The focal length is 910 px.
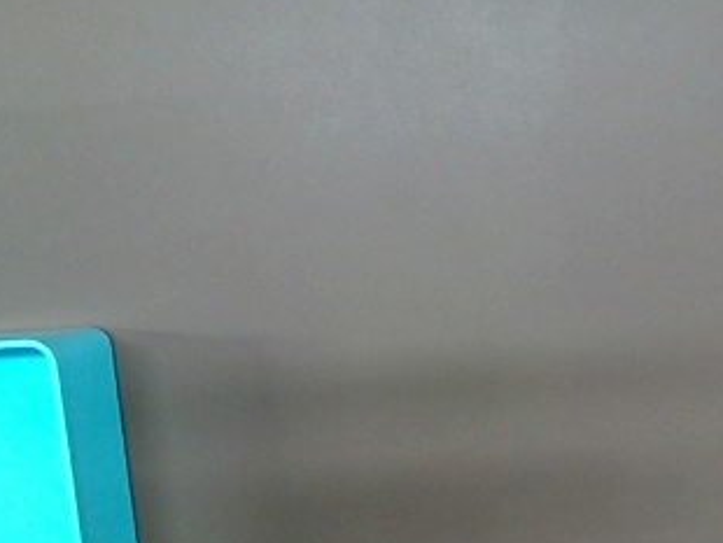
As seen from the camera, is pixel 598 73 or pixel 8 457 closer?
pixel 598 73

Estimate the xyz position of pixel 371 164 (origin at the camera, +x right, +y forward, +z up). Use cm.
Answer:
(0.7, 56.1, 6.5)

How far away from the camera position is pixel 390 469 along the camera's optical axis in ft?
1.904

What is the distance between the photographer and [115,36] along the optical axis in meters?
0.569

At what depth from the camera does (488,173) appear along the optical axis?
55.4cm

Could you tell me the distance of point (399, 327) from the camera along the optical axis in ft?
1.869

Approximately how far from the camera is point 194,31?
1.850ft

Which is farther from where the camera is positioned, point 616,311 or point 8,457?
point 8,457

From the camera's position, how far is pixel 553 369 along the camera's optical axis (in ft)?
1.845

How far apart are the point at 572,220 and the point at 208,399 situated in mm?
257

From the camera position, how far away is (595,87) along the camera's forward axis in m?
0.542

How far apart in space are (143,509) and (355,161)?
0.267 meters

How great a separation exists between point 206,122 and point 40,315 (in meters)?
0.164

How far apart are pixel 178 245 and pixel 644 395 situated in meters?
0.309

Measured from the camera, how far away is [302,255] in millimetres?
572

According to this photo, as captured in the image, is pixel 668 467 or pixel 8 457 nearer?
pixel 668 467

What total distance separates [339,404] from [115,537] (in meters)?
0.158

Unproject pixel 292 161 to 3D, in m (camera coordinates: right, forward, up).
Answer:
(-0.041, 0.566, 0.067)

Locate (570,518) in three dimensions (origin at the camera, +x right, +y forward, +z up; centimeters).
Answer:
(13.6, 57.1, -16.1)

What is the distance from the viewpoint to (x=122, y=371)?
1.943 feet

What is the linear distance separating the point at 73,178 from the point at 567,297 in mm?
316
